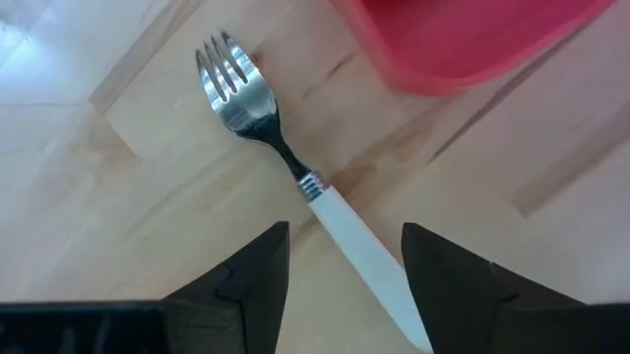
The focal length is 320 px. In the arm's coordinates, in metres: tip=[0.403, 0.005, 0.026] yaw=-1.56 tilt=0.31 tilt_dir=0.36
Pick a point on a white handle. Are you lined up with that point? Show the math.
White handle: at (356, 242)
Spot straight below the gripper: (348, 223)
Offset right in the picture ≈ 0.004 m
Offset up in the picture ≈ -0.009 m
Picture right, in the arm's axes = (cos(yaw), sin(yaw)) = (cos(-1.56), sin(-1.56)) = (0.011, -1.000)
Picture up, in the arm's axes = (-sin(yaw), cos(yaw)) = (1.000, 0.011)
Move = offset right · picture right + offset up · picture up = 0.004 · (0.011, -1.000) + (-0.009) · (1.000, 0.011) = (-0.009, -0.004) m
New position = tip + move = (0.403, 0.005) + (-0.009, -0.004) = (0.394, 0.001) m
Length of the move = √((-0.009)² + (-0.004)²) = 0.010 m
Lined up (within 0.02 m)? 0.010 < 0.02, so yes
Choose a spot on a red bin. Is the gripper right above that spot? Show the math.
Red bin: at (472, 39)
Spot straight below the gripper: (348, 223)
Offset right in the picture ≈ 0.050 m
Offset up in the picture ≈ 0.073 m
Picture right, in the arm's axes = (cos(yaw), sin(yaw)) = (cos(-1.56), sin(-1.56)) = (0.011, -1.000)
Picture up, in the arm's axes = (-sin(yaw), cos(yaw)) = (1.000, 0.011)
Move = offset right · picture right + offset up · picture up = 0.050 · (0.011, -1.000) + 0.073 · (1.000, 0.011) = (0.074, -0.049) m
New position = tip + move = (0.403, 0.005) + (0.074, -0.049) = (0.477, -0.044) m
Length of the move = √(0.074² + (-0.049)²) = 0.089 m
Lined up (within 0.02 m)? 0.089 ≥ 0.02, so no
